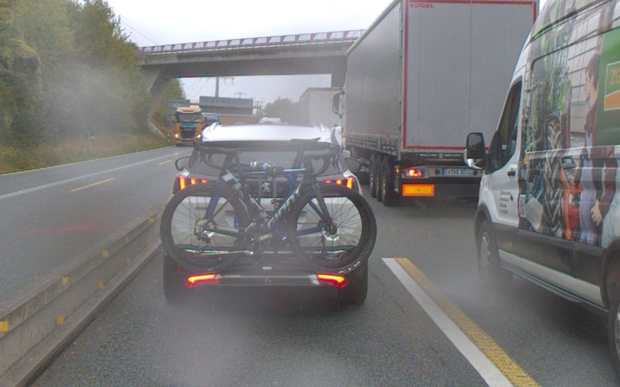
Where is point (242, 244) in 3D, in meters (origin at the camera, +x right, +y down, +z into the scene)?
(-0.52, 0.37, 7.03)

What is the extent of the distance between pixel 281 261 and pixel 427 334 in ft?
3.93

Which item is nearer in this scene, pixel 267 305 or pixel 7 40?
pixel 267 305

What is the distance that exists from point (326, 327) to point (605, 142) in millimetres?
2374

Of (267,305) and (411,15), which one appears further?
(411,15)

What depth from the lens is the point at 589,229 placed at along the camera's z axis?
6339 mm

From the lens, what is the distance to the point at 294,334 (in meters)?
6.95

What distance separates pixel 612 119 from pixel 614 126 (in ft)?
0.35

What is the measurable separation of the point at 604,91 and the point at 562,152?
879mm

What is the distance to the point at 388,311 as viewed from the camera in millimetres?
6952

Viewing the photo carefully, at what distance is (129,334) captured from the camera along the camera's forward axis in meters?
7.36

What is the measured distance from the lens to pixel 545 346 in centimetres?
678

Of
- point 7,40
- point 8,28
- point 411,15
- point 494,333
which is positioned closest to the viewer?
point 494,333

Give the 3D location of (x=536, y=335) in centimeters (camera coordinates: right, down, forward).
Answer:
(175, 104, 727)

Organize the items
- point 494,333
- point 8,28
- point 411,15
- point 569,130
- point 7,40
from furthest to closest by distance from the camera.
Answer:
point 8,28 → point 7,40 → point 411,15 → point 494,333 → point 569,130

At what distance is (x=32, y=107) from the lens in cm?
4435

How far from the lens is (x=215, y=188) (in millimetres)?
6967

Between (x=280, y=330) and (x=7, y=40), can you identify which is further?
(x=7, y=40)

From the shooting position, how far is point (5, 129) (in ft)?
133

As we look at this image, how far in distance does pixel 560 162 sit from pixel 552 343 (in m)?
1.28

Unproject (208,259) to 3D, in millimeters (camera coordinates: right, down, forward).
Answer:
(-759, 466, 6974)

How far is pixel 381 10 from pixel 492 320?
380 inches

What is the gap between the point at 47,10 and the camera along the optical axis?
194 feet
